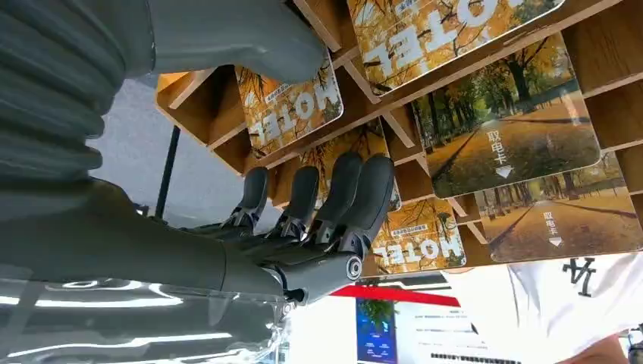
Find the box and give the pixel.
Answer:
(380, 98)

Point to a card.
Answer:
(331, 150)

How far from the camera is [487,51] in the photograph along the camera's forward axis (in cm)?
9.7

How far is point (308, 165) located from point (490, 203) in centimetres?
9.1

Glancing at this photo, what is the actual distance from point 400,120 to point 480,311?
0.585 meters

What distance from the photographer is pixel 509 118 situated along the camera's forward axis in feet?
0.369

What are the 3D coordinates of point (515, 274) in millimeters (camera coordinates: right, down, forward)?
(346, 160, 581)

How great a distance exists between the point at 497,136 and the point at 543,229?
2.11 inches

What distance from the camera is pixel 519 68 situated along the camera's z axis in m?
0.110

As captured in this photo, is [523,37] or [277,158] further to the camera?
[277,158]

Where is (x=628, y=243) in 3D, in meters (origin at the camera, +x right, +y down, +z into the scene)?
(0.114, 0.022, 0.121)

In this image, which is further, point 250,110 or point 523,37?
point 250,110

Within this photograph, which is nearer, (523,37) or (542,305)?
(523,37)

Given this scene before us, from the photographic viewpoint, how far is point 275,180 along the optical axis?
0.204 metres

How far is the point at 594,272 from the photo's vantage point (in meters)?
0.563

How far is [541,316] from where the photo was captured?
570 millimetres

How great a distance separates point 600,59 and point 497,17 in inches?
1.87

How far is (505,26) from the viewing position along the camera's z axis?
0.256 ft

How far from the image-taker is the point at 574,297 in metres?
0.561
